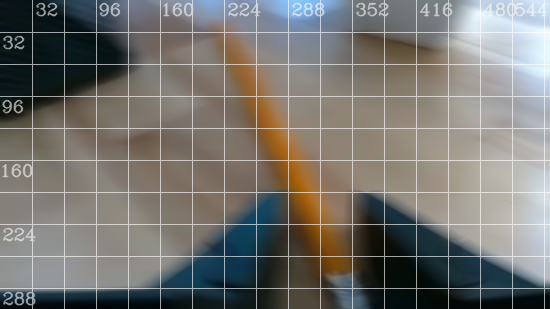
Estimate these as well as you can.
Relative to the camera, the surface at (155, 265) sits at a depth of 109 mm.
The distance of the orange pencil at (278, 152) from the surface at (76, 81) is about 95 mm.
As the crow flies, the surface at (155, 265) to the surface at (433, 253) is 73 mm.
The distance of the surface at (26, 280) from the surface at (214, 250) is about 67 mm.
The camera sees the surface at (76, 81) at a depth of 168 mm.
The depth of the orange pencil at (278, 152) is 139 mm.
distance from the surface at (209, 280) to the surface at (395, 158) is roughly 99 mm
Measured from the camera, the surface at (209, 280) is 61 mm away.
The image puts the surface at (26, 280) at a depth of 106 mm.
